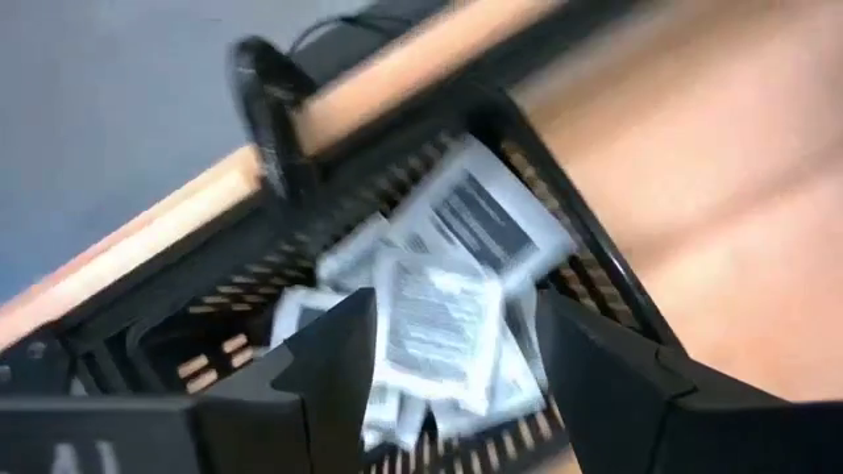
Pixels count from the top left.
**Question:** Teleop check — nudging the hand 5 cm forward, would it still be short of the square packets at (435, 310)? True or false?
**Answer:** false

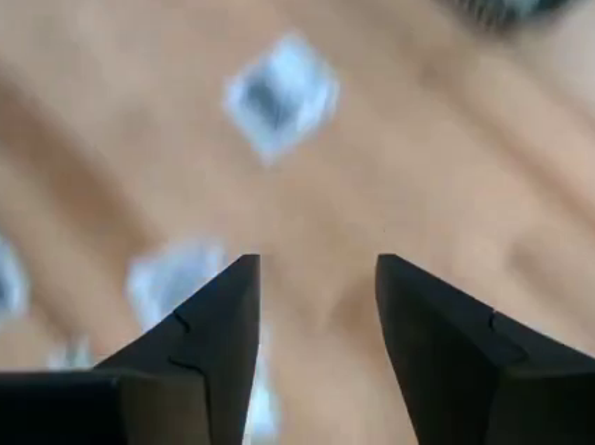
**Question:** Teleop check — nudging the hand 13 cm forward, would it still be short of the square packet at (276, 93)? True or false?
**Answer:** true

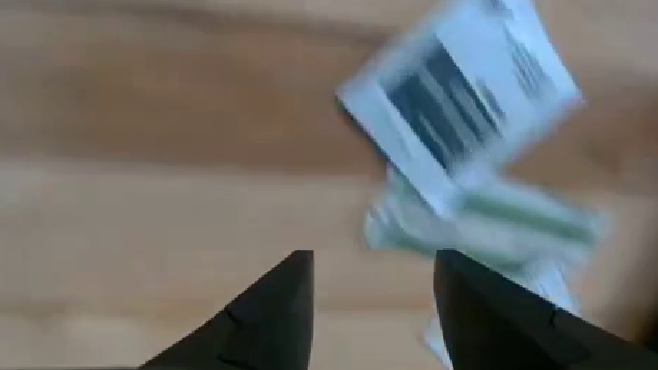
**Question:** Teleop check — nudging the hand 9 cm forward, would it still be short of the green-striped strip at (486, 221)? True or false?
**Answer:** false

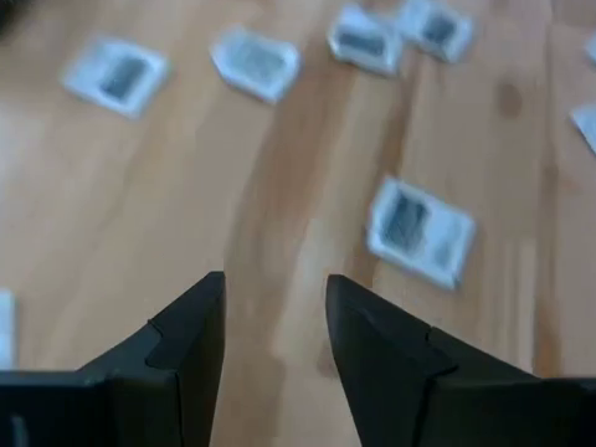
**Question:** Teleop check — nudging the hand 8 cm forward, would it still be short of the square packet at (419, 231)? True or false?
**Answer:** true

